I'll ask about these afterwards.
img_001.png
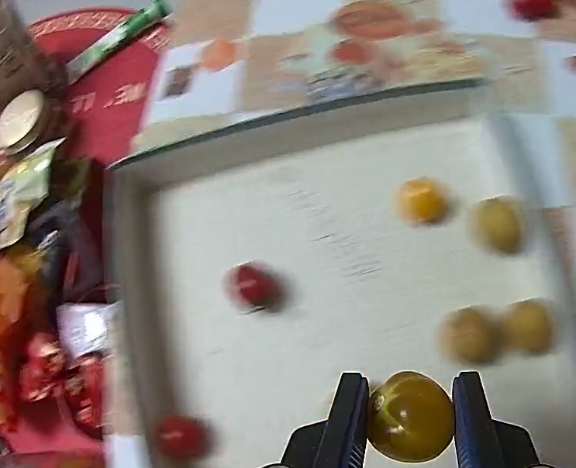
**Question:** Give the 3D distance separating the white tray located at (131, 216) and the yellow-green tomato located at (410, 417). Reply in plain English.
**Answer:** The straight-line distance between the white tray located at (131, 216) and the yellow-green tomato located at (410, 417) is 0.202 m.

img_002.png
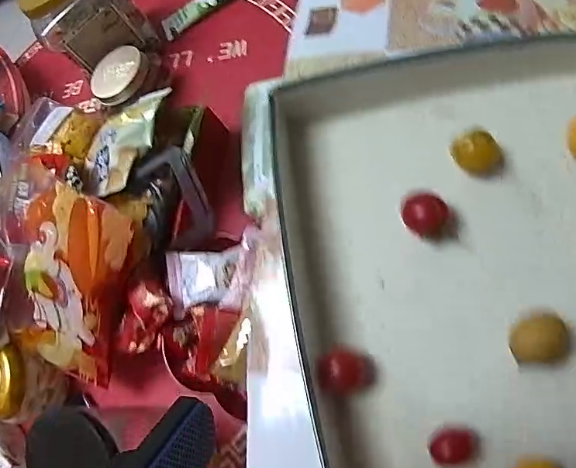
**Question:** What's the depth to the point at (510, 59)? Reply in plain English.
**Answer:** The distance from the camera to the point at (510, 59) is 0.229 m.

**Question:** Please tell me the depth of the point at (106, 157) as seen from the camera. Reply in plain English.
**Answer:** The picture puts the point at (106, 157) at a depth of 0.453 m.

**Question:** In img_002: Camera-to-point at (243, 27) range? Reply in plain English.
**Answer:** In camera coordinates, the point at (243, 27) has a depth of 0.570 m.

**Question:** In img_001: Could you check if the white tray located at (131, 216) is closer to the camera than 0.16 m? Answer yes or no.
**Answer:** No.

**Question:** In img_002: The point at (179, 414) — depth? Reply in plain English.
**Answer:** The distance from the camera to the point at (179, 414) comes out to 0.098 m.

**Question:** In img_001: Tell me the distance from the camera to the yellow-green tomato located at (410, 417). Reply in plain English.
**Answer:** The yellow-green tomato located at (410, 417) appears at a camera distance of 0.107 m.

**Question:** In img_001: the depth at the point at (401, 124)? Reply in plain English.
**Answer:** The point at (401, 124) lies at roughly 0.263 m from the camera.

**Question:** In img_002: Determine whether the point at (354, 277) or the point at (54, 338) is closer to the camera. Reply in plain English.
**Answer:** From the camera's viewpoint, the closer of the point at (354, 277) and the point at (54, 338) is the point at (354, 277).

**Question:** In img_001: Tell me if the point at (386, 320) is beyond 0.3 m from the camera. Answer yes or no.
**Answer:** No.

